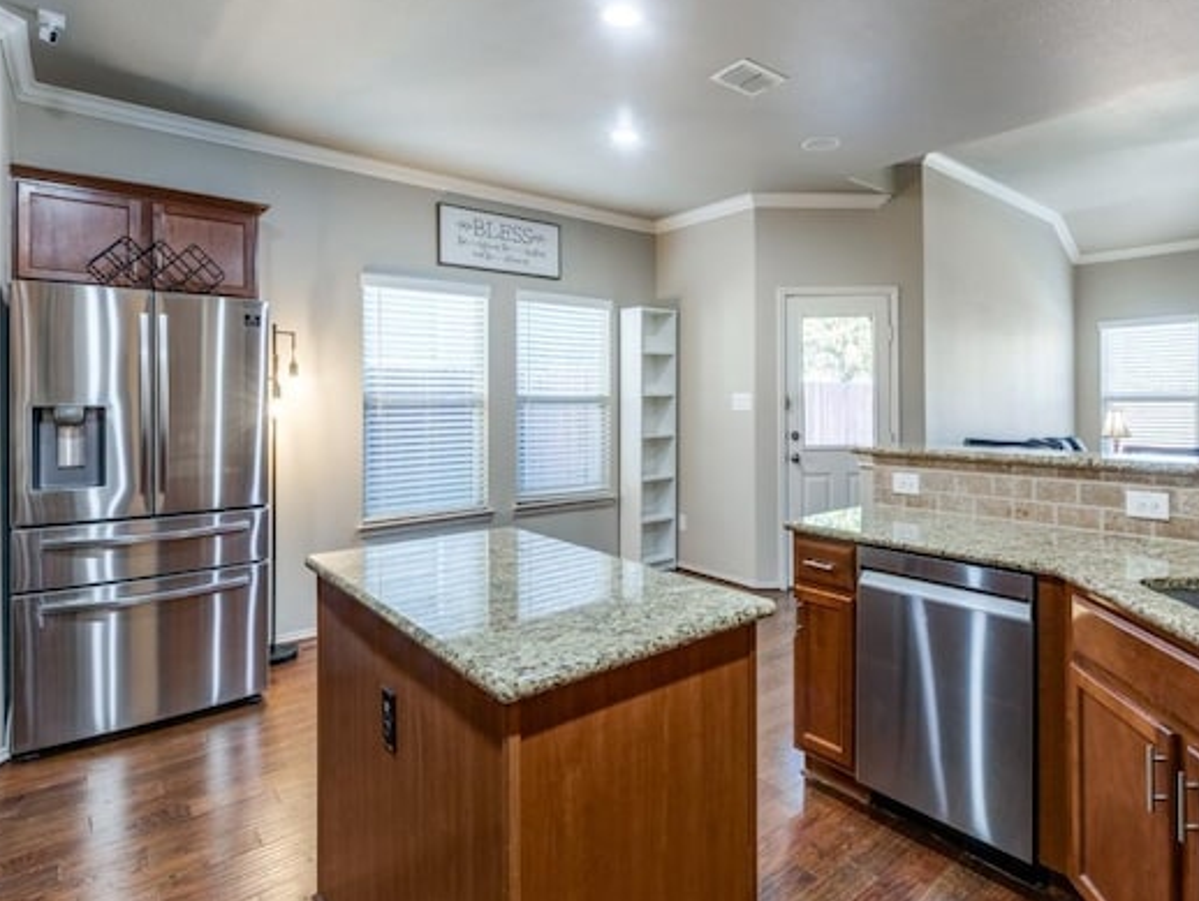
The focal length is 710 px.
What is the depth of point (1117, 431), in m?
5.82
